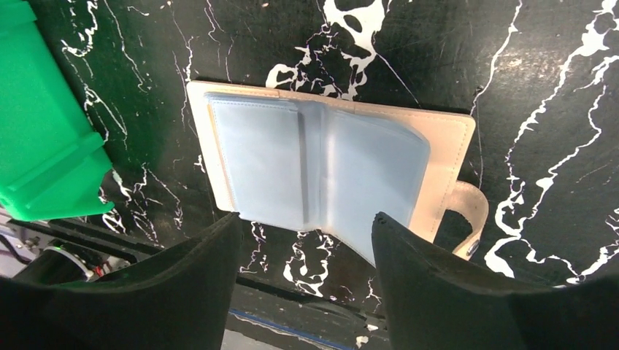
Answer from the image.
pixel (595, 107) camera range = 134 millimeters
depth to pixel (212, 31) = 166 millimeters
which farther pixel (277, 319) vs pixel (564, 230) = pixel (277, 319)
